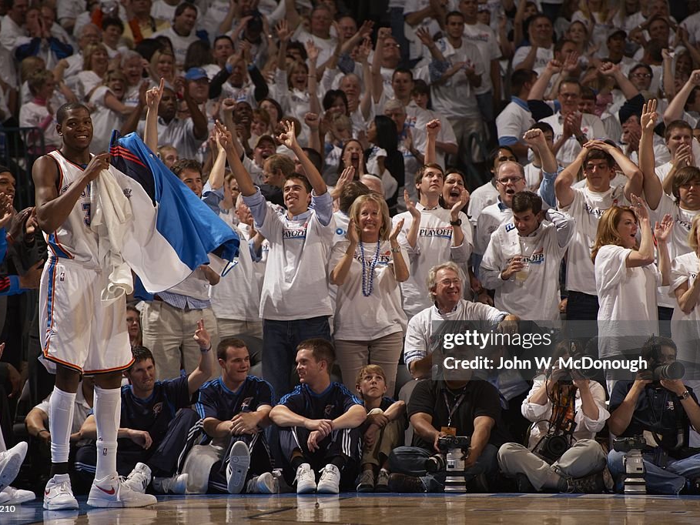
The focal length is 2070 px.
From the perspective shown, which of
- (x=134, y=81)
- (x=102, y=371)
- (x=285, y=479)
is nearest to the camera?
(x=102, y=371)

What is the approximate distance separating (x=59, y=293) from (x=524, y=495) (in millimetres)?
3862

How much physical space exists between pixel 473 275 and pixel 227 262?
17.8 ft

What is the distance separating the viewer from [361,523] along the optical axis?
1085 cm

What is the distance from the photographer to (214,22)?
2935 centimetres

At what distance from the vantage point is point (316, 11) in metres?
28.1

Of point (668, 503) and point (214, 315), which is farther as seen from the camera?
point (214, 315)

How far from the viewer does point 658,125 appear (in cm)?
2290

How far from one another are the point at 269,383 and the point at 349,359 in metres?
0.71

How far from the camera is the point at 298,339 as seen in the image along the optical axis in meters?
17.1

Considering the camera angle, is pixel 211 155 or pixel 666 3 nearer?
pixel 211 155

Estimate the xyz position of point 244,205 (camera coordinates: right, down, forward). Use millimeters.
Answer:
(-986, -529, 19315)

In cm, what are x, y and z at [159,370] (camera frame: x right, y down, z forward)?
(-163, 92, 1758)

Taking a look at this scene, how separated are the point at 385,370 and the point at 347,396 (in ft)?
3.98

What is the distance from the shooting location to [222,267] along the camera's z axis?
14893mm

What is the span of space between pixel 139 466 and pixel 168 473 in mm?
392

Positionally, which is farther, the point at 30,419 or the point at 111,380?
the point at 30,419

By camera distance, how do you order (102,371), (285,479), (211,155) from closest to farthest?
(102,371) < (285,479) < (211,155)

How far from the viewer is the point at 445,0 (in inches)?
1132

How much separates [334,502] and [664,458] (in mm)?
2752

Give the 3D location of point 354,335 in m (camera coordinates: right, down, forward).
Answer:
(0.04, 0.60, 17.08)

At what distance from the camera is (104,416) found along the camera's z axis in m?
12.6

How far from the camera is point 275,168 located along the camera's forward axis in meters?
19.2
